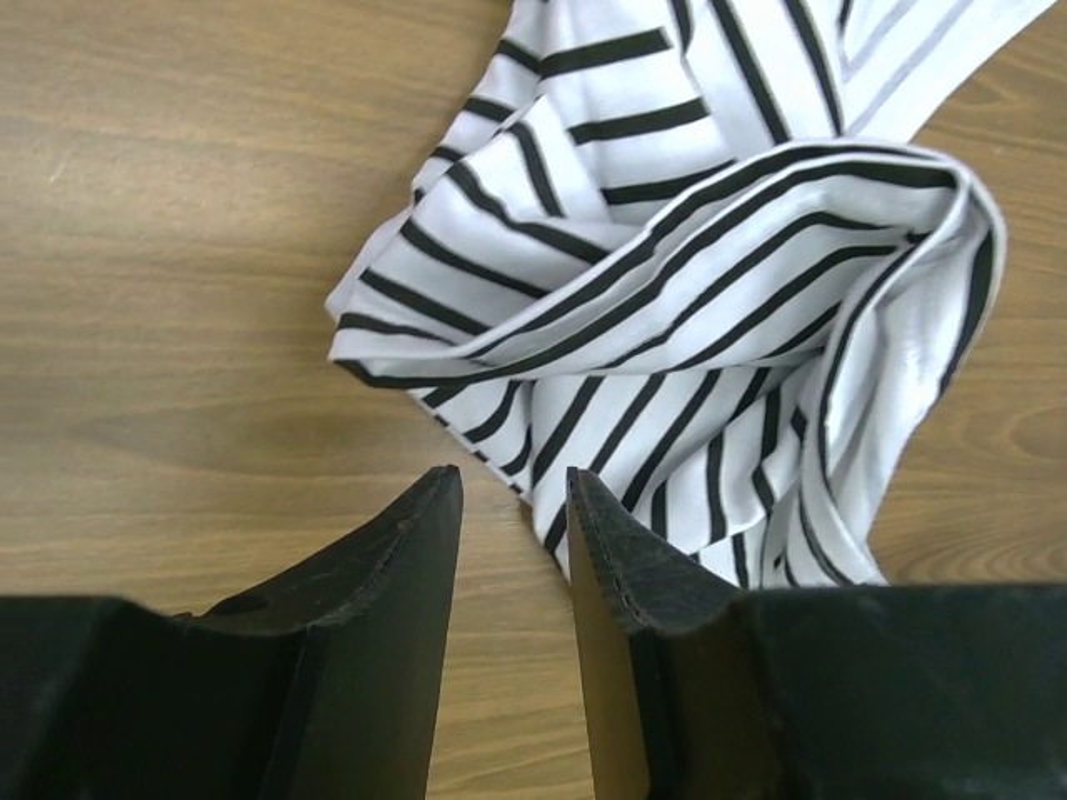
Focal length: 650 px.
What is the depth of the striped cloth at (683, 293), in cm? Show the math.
Actual size ≈ 17.3 cm
Edges: (332, 293), (994, 293)
Apparent size = 994 - 332 = 662 px
Distance from the camera = focal length · actual size / apparent size = 650 · 17.3 / 662 = 17.0 cm
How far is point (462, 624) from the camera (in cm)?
23.2
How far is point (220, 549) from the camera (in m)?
0.198
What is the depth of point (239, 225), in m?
0.180
